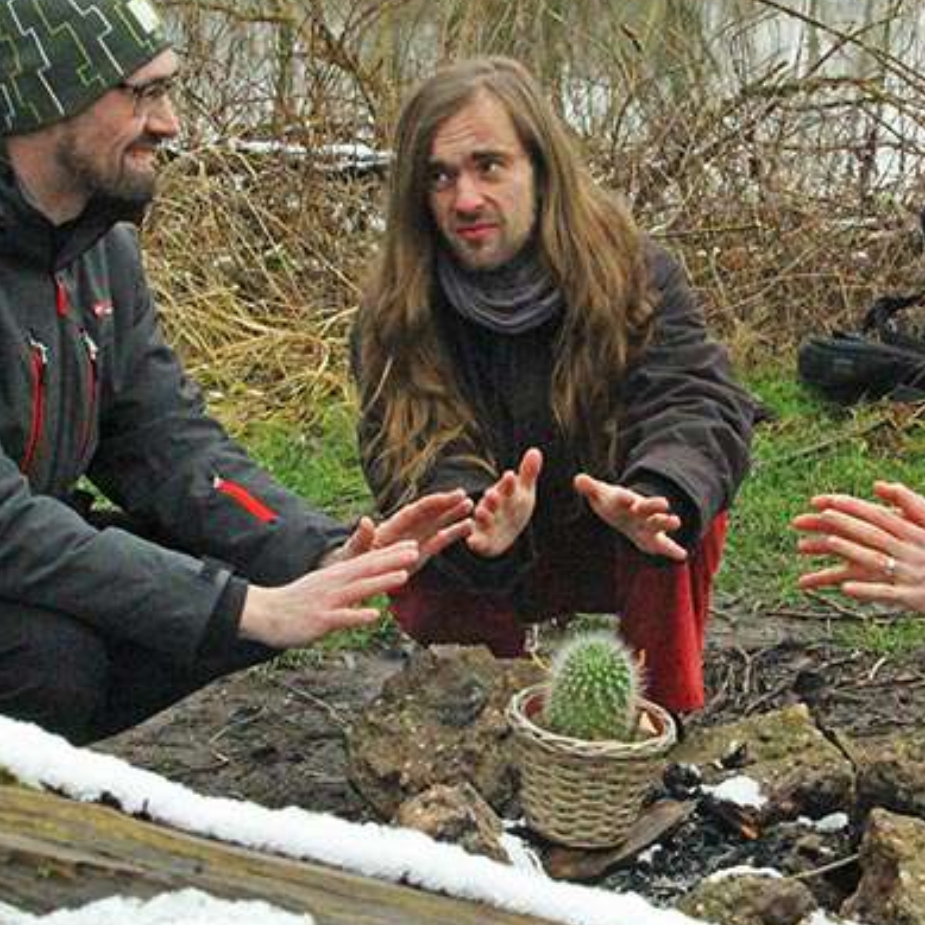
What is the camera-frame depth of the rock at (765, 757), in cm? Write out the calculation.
Opposite edges: (675, 774), (832, 739)
True span across the view ≈ 30.6 cm
Span in the image = √((832 − 675)² + (774 − 739)²) = 161 px
Focal length ≈ 1920 px
Distance = focal length × true span ÷ span in the image = 1920 × 30.6 ÷ 161 = 364.9 cm
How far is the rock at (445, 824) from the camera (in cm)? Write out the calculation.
Opposite edges: (393, 813), (509, 855)
True span across the view ≈ 20.1 cm
Span in the image = √((509 − 393)² + (855 − 813)²) = 123 px
Distance = focal length × true span ÷ span in the image = 1920 × 20.1 ÷ 123 = 313.8 cm
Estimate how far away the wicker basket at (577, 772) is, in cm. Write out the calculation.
Opposite edges: (511, 740), (678, 740)
True span across the view ≈ 28.7 cm
Span in the image = 678 − 511 = 167 px
Distance = focal length × true span ÷ span in the image = 1920 × 28.7 ÷ 167 = 330.0 cm
